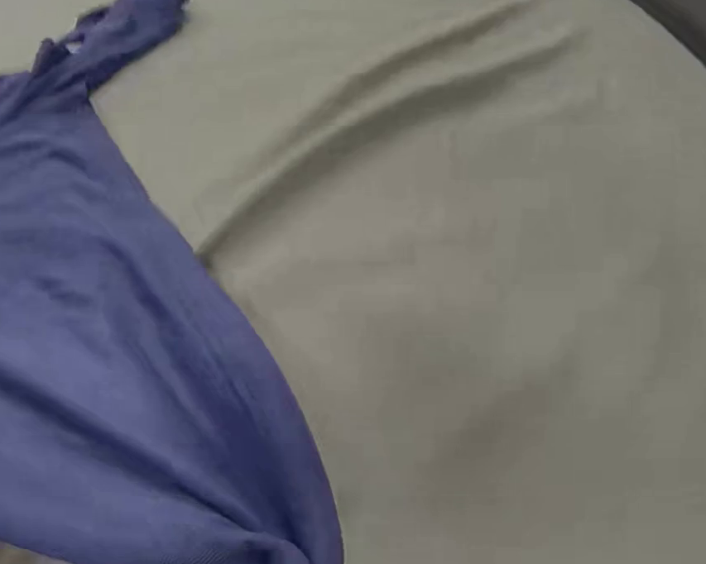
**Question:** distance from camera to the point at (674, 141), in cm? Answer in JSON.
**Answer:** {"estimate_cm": 38.0}

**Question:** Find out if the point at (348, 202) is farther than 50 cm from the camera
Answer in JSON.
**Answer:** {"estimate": false}

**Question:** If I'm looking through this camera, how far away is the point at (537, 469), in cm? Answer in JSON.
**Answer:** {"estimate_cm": 17.1}

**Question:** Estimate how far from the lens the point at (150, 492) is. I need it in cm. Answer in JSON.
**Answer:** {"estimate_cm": 11.0}

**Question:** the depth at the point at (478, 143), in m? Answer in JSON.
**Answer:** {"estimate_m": 0.308}

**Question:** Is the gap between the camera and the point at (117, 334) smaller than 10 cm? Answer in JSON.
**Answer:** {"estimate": false}

